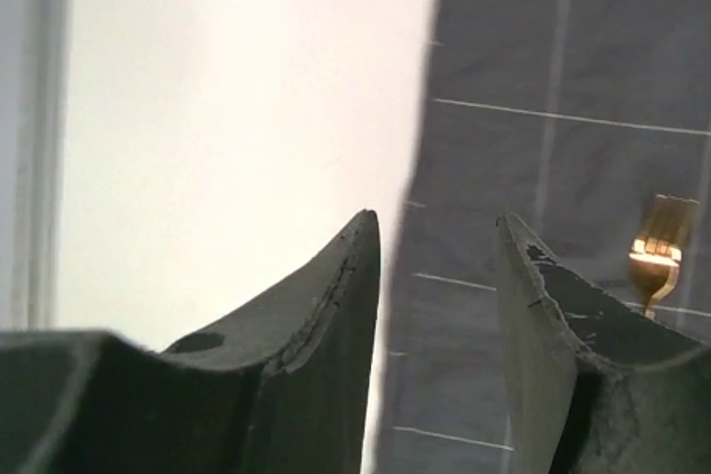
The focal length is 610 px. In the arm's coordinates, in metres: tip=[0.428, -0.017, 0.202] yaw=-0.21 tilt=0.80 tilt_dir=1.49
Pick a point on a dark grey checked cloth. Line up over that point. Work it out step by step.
Dark grey checked cloth: pixel (629, 56)
Going straight down, the gripper lands at: (483, 158)
Offset right in the image ≈ 0.076 m
Offset up in the image ≈ 0.053 m
Image right, in the arm's axes = (cos(yaw), sin(yaw)) = (cos(-0.21), sin(-0.21)) = (0.978, -0.208)
Image up, in the arm's axes = (-sin(yaw), cos(yaw)) = (0.208, 0.978)
Move = offset right × image right + offset up × image up = 0.076 × (0.978, -0.208) + 0.053 × (0.208, 0.978) = (0.085, 0.036) m
Target = tip + move = (0.428, -0.017) + (0.085, 0.036) = (0.513, 0.019) m
Distance to move = √(0.085² + 0.036²) = 0.092 m
Lined up already (within 0.02 m)? 0.092 ≥ 0.02, so no
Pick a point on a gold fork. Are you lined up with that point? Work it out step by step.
Gold fork: pixel (660, 245)
Going straight down, the gripper lands at: (483, 158)
Offset right in the image ≈ 0.094 m
Offset up in the image ≈ -0.046 m
Image right, in the arm's axes = (cos(yaw), sin(yaw)) = (cos(-0.21), sin(-0.21)) = (0.978, -0.208)
Image up, in the arm's axes = (-sin(yaw), cos(yaw)) = (0.208, 0.978)
Move = offset right × image right + offset up × image up = 0.094 × (0.978, -0.208) + (-0.046) × (0.208, 0.978) = (0.082, -0.065) m
Target = tip + move = (0.428, -0.017) + (0.082, -0.065) = (0.510, -0.082) m
Distance to move = √(0.082² + (-0.065)²) = 0.105 m
Lined up (within 0.02 m)? 0.105 ≥ 0.02, so no
